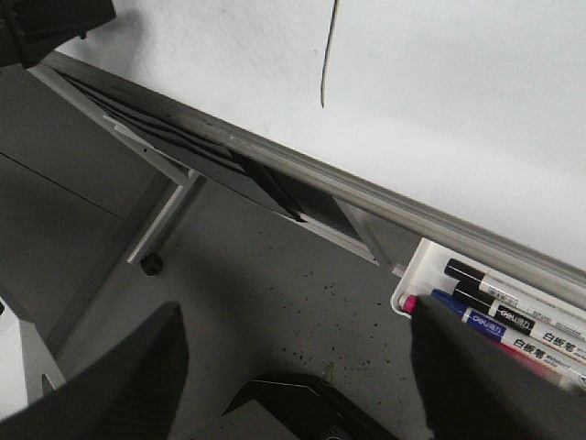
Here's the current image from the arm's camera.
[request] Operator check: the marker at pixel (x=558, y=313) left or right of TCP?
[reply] Right
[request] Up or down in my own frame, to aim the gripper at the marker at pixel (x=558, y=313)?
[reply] Down
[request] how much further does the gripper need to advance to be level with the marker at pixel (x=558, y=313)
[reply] Around 0.195m
